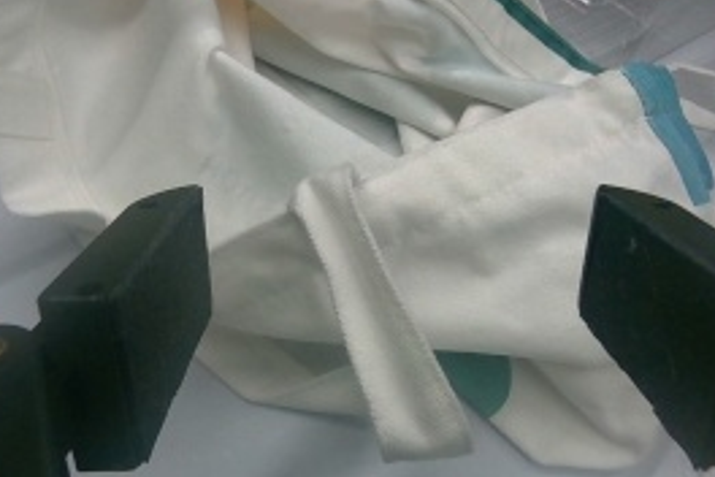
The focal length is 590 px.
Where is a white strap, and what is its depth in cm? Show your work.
Pixel: (413, 405)
Endpoints: (328, 175), (432, 457)
Apparent span = √((432 - 328)² + (457 - 175)²) = 301 px
Actual span ≈ 7.9 cm
Depth = focal length · actual span / apparent span = 590 · 7.9 / 301 = 15.5 cm
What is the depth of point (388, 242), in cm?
18.8
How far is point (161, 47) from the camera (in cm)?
24.2
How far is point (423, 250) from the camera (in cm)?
19.1
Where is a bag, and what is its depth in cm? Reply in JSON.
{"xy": [318, 66], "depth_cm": 31.7}
